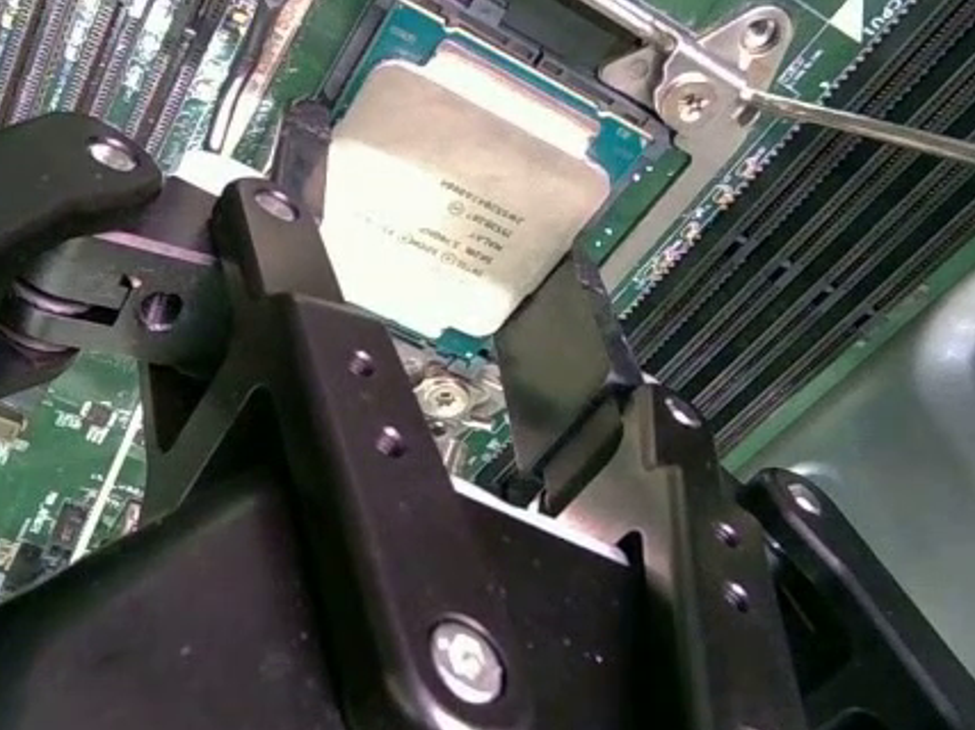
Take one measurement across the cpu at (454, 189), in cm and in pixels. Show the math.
Actual size ≈ 4.4 cm
Edges: (336, 123), (565, 252)
Apparent size = √((565 - 336)² + (252 - 123)²) = 263 px
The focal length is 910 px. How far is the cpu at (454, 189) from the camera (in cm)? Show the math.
Distance = focal length · actual size / apparent size = 910 · 4.4 / 263 = 15.2 cm
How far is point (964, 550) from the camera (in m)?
0.143
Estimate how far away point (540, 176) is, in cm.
14.2
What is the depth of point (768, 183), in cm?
14.9
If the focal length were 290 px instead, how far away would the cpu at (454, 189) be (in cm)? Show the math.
Distance = focal length · actual size / apparent size = 290 · 4.4 / 263 = 4.9 cm
